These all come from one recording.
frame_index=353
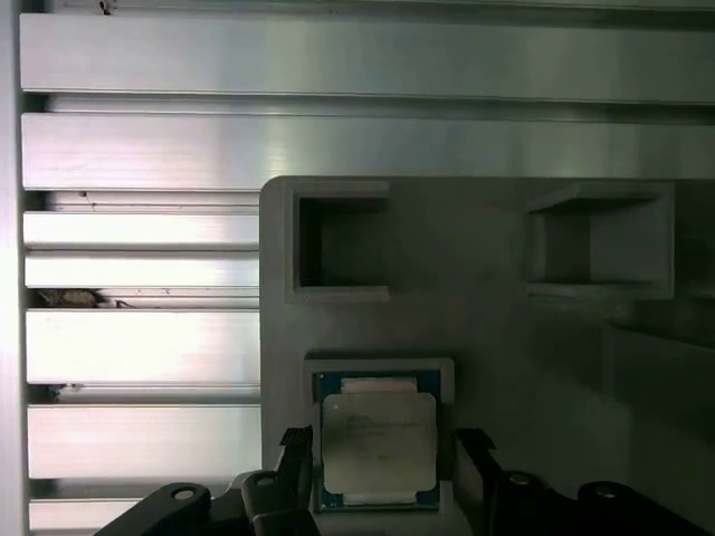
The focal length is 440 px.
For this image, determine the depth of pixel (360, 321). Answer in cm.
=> 17.7 cm.
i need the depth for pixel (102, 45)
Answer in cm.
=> 17.5 cm.
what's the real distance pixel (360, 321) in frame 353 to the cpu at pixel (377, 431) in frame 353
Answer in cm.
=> 4.2 cm.
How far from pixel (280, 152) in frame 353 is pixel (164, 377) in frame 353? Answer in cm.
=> 10.4 cm.
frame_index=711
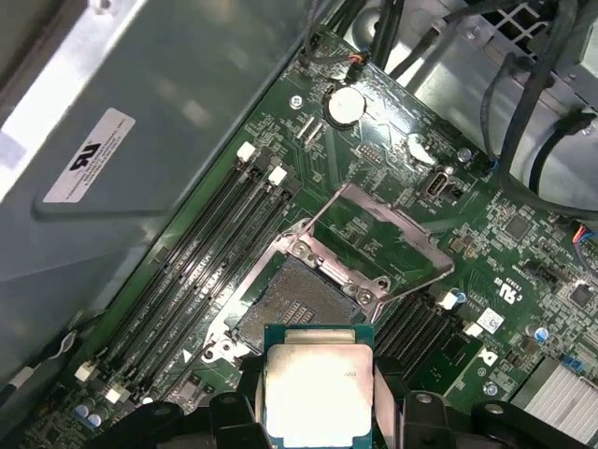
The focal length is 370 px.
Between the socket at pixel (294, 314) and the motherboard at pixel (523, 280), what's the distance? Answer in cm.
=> 14.0 cm.
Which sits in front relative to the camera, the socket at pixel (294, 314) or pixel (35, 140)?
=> Pixel (35, 140).
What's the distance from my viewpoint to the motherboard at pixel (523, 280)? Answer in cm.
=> 22.1 cm.
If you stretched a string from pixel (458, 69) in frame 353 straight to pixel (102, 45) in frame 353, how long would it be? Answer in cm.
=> 14.5 cm.
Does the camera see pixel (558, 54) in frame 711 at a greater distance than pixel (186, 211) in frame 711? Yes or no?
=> No.
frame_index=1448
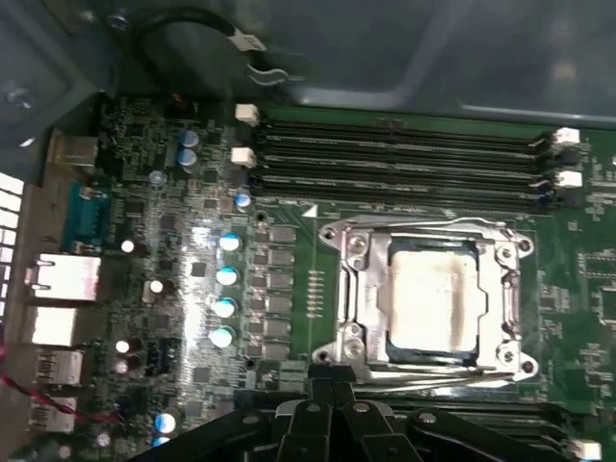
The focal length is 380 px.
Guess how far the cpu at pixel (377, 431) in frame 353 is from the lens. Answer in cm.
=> 16.4 cm.
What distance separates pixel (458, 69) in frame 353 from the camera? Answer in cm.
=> 18.1 cm.
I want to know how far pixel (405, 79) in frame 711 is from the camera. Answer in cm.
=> 22.7 cm.
